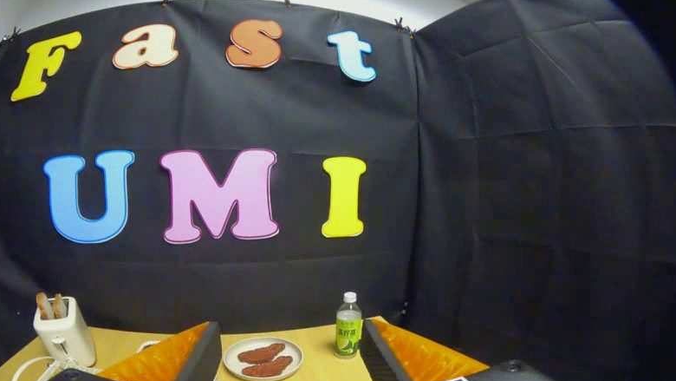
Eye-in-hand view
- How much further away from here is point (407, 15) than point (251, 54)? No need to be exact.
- 34 cm
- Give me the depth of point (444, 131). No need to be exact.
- 102 cm
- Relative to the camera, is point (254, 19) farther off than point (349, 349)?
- yes
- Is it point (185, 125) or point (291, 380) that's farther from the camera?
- point (185, 125)
